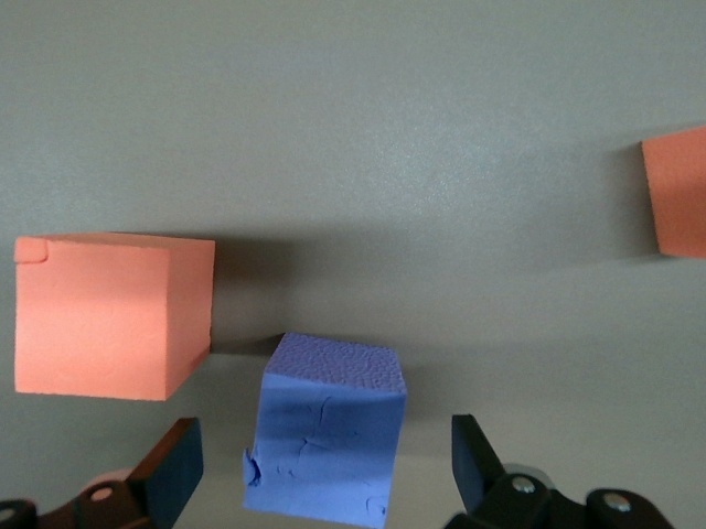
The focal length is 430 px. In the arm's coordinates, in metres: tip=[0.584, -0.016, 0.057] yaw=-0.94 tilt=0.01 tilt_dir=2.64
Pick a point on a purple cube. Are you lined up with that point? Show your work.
Purple cube: at (327, 431)
Going straight down, the gripper lands at: (328, 414)
Offset right in the picture ≈ -0.001 m
Offset up in the picture ≈ -0.007 m
Picture right, in the arm's axes = (cos(yaw), sin(yaw)) = (cos(-0.94), sin(-0.94)) = (0.590, -0.808)
Picture up, in the arm's axes = (-sin(yaw), cos(yaw)) = (0.808, 0.590)
Move = offset right * picture right + offset up * picture up = -0.001 * (0.590, -0.808) + (-0.007) * (0.808, 0.590) = (-0.006, -0.003) m
Goal = tip + move = (0.584, -0.016) + (-0.006, -0.003) = (0.578, -0.019) m
Length of the move = sqrt((-0.006)^2 + (-0.003)^2) = 0.007 m
Lined up (within 0.02 m)? 0.007 < 0.02, so yes
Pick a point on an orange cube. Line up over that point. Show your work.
Orange cube: at (110, 313)
Going straight down, the gripper lands at: (328, 414)
Offset right in the picture ≈ -0.083 m
Offset up in the picture ≈ 0.042 m
Picture right, in the arm's axes = (cos(yaw), sin(yaw)) = (cos(-0.94), sin(-0.94)) = (0.590, -0.808)
Picture up, in the arm's axes = (-sin(yaw), cos(yaw)) = (0.808, 0.590)
Move = offset right * picture right + offset up * picture up = -0.083 * (0.590, -0.808) + 0.042 * (0.808, 0.590) = (-0.015, 0.092) m
Goal = tip + move = (0.584, -0.016) + (-0.015, 0.092) = (0.569, 0.076) m
Length of the move = sqrt((-0.015)^2 + 0.092^2) = 0.093 m
Lined up before the move (within 0.02 m)? 0.093 >= 0.02, so no
